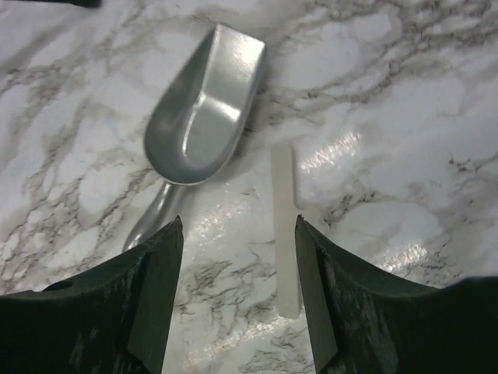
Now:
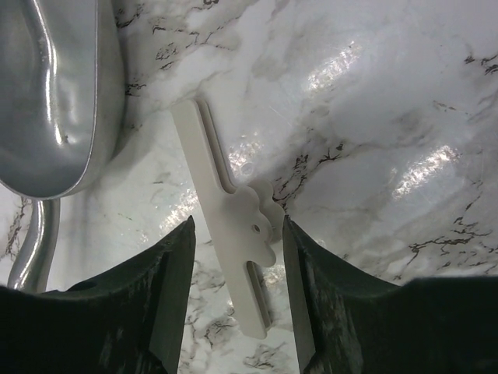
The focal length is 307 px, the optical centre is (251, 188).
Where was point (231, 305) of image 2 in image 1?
[274, 292]
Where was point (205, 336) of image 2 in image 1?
[245, 315]
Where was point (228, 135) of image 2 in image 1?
[303, 173]
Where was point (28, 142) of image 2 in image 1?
[167, 146]
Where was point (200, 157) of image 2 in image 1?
[281, 182]
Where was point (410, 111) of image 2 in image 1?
[416, 183]
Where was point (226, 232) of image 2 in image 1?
[288, 235]
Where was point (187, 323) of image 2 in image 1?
[233, 304]
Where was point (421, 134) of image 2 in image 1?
[421, 197]
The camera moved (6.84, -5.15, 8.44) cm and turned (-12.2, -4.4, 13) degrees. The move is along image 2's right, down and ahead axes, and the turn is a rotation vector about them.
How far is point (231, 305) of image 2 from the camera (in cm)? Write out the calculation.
In image 1: (274, 292)
Lens distortion: small
Corrected for the turn = (274, 292) rotated by (12.2, 4.4, -13) degrees = (311, 214)
Disparity in y = 214 − 305 = -91 px
Pixels from centre = 214 − 188 = 26 px
Depth = (focal length × move down − pixels from centre × move ahead) / disparity = (307 × (-5.15) − 26 × 8.44) / (-91) = (-1581.05 − 219.44) / (-91) = -1800.49 / (-91) = 19.8 cm
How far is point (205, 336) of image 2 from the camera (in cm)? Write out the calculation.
In image 1: (245, 315)
Lens distortion: small
Corrected for the turn = (245, 315) rotated by (12.2, 4.4, -13) degrees = (288, 240)
Disparity in y = 240 − 336 = -96 px
Pixels from centre = 240 − 188 = 52 px
Depth = (focal length × move down − pixels from centre × move ahead) / disparity = (307 × (-5.15) − 52 × 8.44) / (-96) = (-1581.05 − 438.88) / (-96) = -2019.93 / (-96) = 21.0 cm
